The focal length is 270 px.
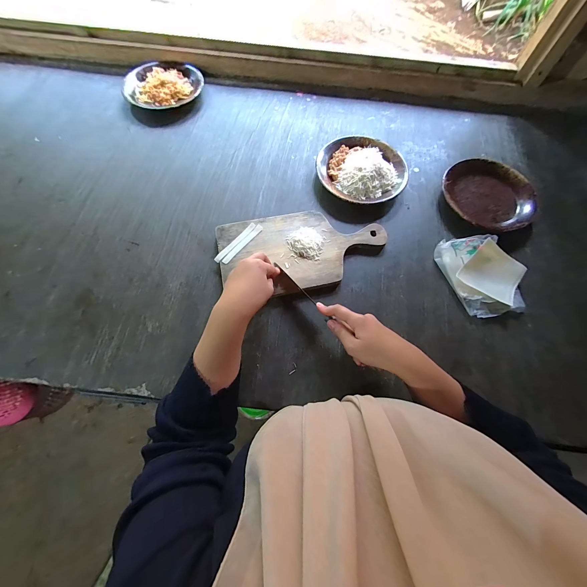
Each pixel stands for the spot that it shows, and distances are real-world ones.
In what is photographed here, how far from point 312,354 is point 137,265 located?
35.4 cm

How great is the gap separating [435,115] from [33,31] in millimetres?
1057

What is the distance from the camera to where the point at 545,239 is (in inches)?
21.26

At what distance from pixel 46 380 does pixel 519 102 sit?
115.8cm

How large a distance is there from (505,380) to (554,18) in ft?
2.504

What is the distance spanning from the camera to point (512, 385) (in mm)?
434

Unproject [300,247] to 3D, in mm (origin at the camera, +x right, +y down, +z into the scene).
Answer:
(12, -85, 489)

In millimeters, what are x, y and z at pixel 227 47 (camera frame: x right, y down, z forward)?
(-164, -610, 661)

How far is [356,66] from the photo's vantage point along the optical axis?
66.9 centimetres

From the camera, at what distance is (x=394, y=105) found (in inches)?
27.25

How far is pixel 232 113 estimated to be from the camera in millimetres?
655

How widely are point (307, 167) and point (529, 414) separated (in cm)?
60.2

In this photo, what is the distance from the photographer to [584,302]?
0.489m

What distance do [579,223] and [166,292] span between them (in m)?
0.843

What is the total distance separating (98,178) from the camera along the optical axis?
0.557 metres

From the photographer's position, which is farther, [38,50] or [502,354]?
[38,50]

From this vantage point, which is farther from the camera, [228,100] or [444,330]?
[228,100]

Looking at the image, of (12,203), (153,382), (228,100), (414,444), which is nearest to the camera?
(414,444)

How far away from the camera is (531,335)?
0.462 metres

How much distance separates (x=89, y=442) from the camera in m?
1.201

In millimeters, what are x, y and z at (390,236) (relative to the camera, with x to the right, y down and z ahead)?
(195, -115, 536)

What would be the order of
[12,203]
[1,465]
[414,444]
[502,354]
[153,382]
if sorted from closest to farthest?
[414,444] < [153,382] < [502,354] < [12,203] < [1,465]
